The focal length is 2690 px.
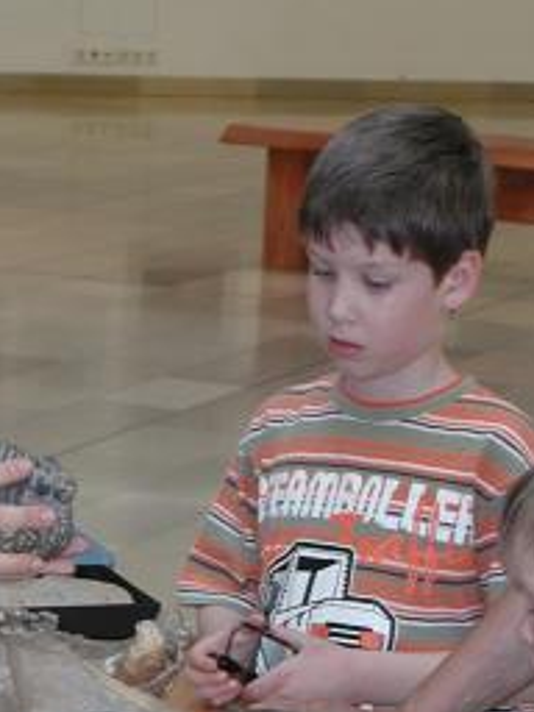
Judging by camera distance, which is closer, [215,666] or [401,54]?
[215,666]

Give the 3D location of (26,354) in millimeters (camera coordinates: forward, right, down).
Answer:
(10053, -900, -5)

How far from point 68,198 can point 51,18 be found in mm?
4326

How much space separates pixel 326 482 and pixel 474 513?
212 mm

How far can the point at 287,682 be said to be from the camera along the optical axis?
3325mm

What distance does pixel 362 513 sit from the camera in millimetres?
3715

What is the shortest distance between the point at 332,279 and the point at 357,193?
5.1 inches

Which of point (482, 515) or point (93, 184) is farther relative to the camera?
point (93, 184)

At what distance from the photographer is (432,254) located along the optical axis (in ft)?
12.4

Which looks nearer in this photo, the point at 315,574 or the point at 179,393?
the point at 315,574

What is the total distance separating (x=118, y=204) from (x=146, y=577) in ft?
24.2

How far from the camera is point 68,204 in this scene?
1399 cm

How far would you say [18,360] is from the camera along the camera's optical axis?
993cm

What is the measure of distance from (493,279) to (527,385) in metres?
3.02

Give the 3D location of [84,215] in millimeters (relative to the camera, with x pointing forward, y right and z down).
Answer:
(13673, -926, -714)

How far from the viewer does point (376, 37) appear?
18.9 meters

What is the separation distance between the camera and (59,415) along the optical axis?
8.94m

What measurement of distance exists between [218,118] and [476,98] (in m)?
2.15

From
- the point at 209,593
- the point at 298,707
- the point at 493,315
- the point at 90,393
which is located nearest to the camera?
the point at 298,707

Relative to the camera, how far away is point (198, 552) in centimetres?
386

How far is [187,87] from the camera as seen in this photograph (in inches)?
738

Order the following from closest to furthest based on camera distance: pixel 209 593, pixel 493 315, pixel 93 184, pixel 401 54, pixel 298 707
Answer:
pixel 298 707, pixel 209 593, pixel 493 315, pixel 93 184, pixel 401 54

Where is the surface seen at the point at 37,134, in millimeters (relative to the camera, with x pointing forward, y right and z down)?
(16626, -1418, -1366)
